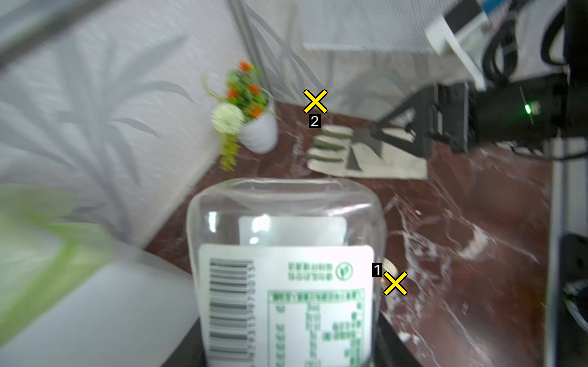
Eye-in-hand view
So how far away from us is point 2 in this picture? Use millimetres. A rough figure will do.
approx. 684 mm
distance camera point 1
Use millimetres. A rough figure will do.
approx. 344 mm
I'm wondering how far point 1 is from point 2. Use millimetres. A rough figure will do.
approx. 541 mm
